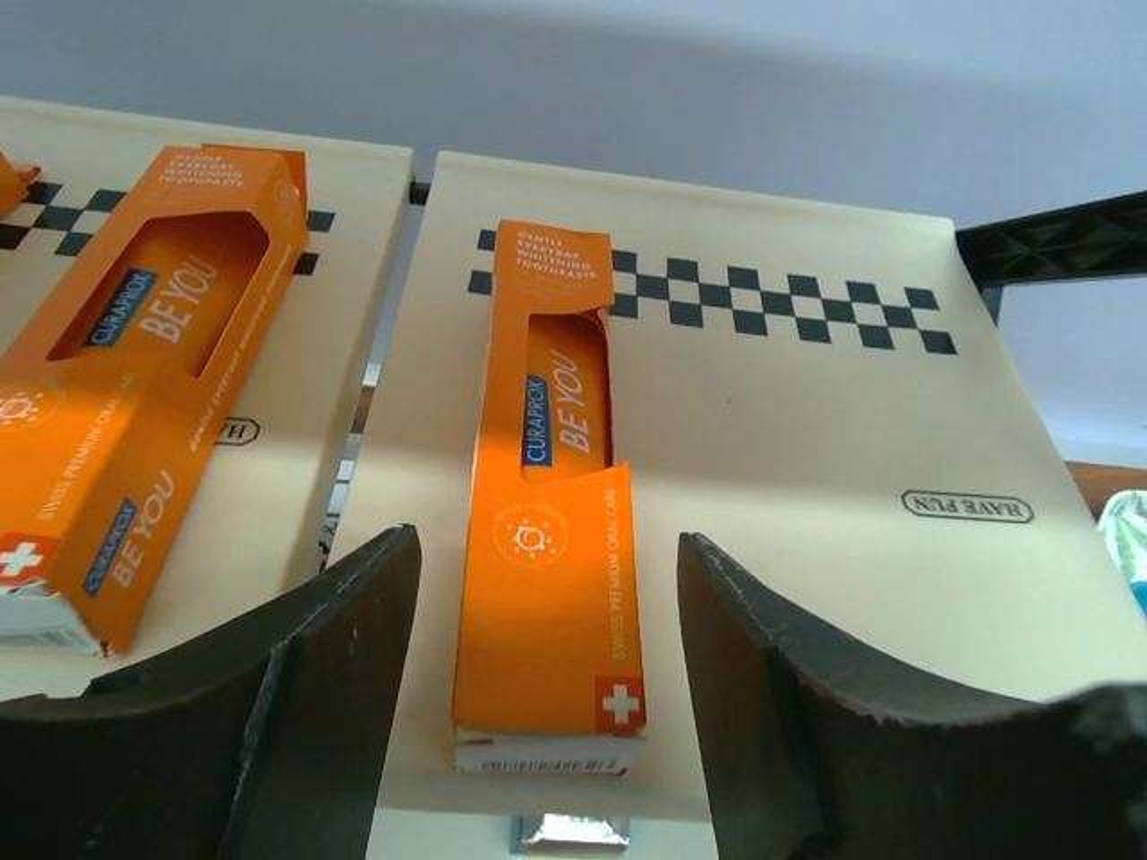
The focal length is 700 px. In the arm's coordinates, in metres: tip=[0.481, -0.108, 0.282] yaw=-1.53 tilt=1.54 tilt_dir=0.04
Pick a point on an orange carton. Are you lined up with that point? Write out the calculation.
Orange carton: pixel (120, 377)
Where the gripper would land if lowered straight down: (546, 551)
Offset right in the picture ≈ -0.101 m
Offset up in the picture ≈ 0.037 m
Picture right, in the arm's axes = (cos(yaw), sin(yaw)) = (cos(-1.53), sin(-1.53)) = (0.041, -0.999)
Picture up, in the arm's axes = (-sin(yaw), cos(yaw)) = (0.999, 0.041)
Move = offset right · picture right + offset up · picture up = -0.101 · (0.041, -0.999) + 0.037 · (0.999, 0.041) = (0.033, 0.102) m
Target = tip + move = (0.481, -0.108) + (0.033, 0.102) = (0.514, -0.006) m
Length of the move = √(0.033² + 0.102²) = 0.107 m
Lined up (within 0.02 m)? 0.107 ≥ 0.02, so no
